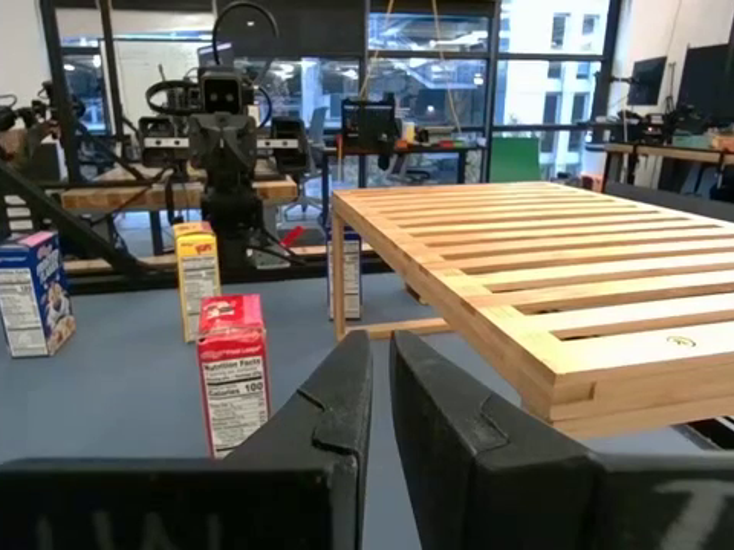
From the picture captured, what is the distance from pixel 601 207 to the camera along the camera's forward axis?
0.434 m

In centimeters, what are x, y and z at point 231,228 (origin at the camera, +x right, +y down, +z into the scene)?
(-20.0, -6.9, 72.5)

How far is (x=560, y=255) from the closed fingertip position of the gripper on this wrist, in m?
0.206

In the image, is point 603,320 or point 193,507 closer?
point 193,507

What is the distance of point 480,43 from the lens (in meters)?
3.979

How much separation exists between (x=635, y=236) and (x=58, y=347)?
598 millimetres

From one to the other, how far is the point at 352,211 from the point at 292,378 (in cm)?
19.6

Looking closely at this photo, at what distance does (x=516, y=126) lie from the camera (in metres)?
4.306

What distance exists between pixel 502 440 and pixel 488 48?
4.424 m

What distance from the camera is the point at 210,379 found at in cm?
30.1

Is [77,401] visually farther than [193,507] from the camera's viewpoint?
Yes

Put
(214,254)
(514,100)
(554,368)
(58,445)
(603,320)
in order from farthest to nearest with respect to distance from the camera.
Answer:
1. (514,100)
2. (214,254)
3. (58,445)
4. (603,320)
5. (554,368)

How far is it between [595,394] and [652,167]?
419.0 centimetres

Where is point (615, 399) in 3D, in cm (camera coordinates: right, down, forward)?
(8.2, 4.1, 16.8)

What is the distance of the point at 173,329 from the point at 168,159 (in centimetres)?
21.4

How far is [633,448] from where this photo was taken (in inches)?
15.32

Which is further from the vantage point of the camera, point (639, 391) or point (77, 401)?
point (77, 401)

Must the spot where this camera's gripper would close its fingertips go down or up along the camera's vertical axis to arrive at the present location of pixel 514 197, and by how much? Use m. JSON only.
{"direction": "up", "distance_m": 0.090}

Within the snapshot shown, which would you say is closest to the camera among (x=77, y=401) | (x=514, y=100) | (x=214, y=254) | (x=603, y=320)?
(x=603, y=320)

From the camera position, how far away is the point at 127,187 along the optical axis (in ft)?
5.659

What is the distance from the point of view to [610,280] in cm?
25.9

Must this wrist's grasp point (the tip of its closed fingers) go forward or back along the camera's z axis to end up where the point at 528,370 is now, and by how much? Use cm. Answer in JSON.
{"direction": "forward", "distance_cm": 6.3}

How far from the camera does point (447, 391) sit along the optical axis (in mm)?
76

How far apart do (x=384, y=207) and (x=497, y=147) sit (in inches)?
153.16

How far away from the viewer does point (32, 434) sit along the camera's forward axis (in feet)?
1.352

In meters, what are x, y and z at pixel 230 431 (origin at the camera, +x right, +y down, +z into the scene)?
(-0.088, 0.101, 0.317)

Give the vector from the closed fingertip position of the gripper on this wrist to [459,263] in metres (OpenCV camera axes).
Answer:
(0.044, -0.024, 0.160)
